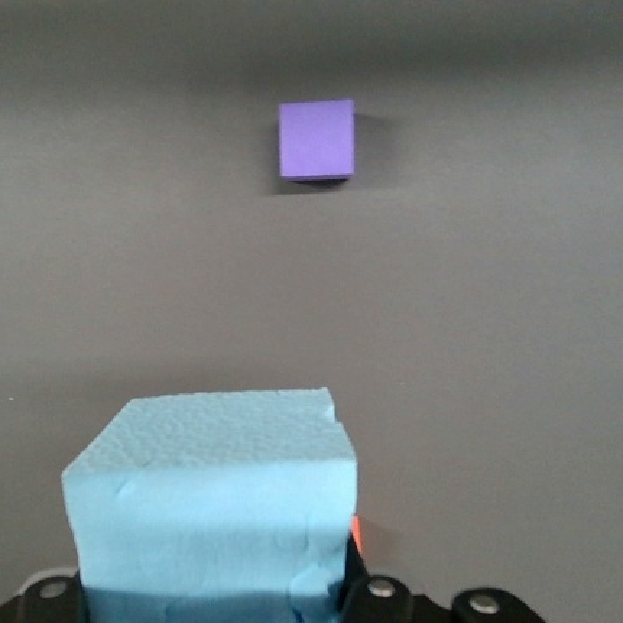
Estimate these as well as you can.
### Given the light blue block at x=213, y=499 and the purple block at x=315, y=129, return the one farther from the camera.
The purple block

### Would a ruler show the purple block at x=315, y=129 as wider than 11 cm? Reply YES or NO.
NO

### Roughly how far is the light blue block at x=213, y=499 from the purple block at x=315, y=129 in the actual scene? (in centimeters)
42.3 cm

